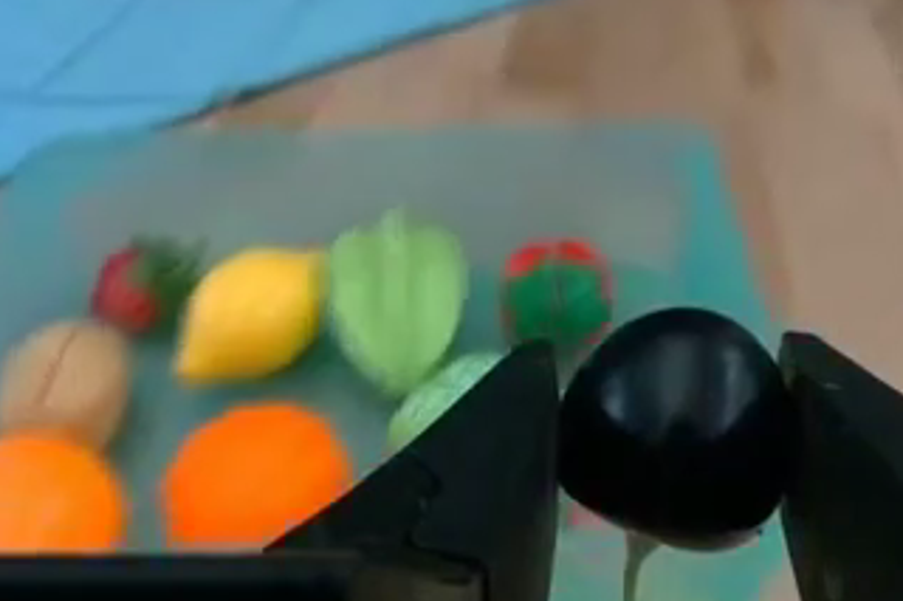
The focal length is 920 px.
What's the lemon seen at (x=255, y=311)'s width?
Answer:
Best guess: 1.7 in.
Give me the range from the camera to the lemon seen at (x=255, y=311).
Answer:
Approximately 12.5 in.
